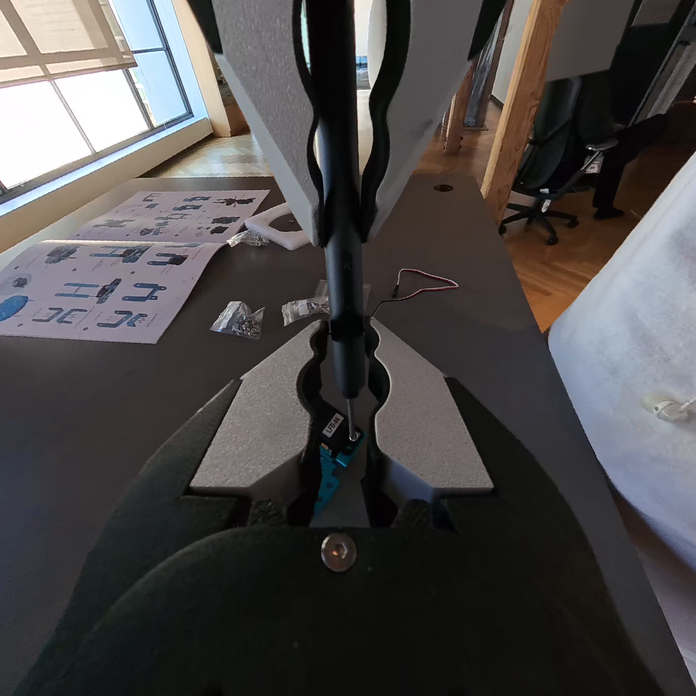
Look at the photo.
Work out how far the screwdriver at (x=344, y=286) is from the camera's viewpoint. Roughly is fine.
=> around 13 cm
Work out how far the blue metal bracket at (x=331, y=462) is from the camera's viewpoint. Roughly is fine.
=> around 19 cm
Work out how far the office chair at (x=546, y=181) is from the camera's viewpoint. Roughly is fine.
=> around 210 cm
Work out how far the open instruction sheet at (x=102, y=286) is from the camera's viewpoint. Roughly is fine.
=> around 37 cm
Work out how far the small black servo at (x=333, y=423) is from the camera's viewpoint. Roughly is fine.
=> around 18 cm
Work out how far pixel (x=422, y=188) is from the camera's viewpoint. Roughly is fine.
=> around 55 cm
